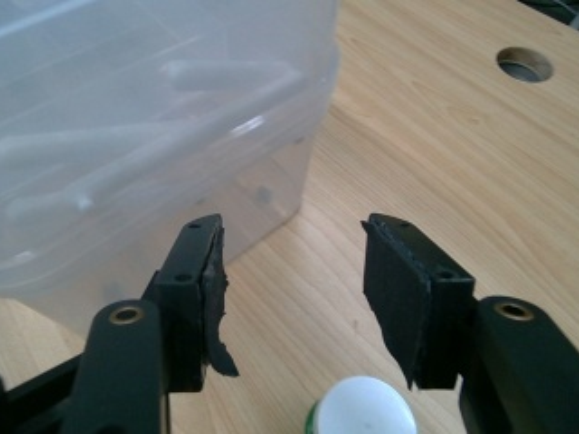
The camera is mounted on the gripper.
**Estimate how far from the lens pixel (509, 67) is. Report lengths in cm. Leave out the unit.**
37.9

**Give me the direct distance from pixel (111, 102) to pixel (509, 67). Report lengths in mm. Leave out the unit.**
378

